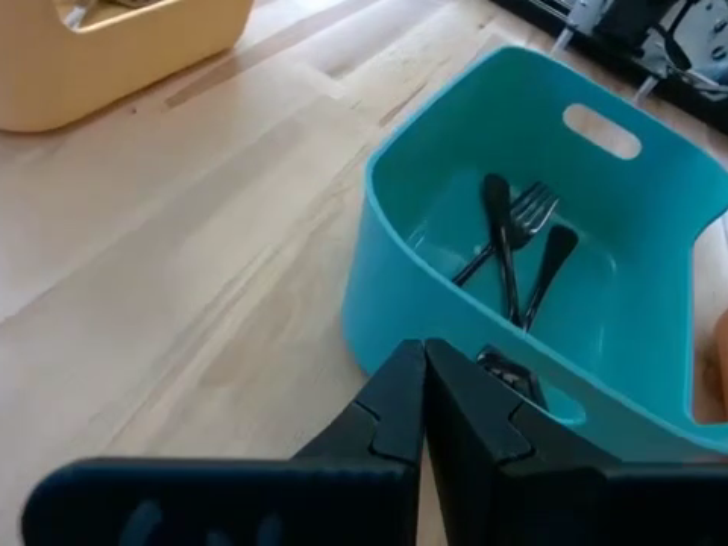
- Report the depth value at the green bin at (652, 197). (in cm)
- about 27.2 centimetres
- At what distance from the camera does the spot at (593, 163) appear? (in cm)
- about 28.5 centimetres
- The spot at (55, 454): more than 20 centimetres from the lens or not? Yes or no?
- no
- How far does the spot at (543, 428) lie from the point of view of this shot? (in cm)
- about 6.6 centimetres
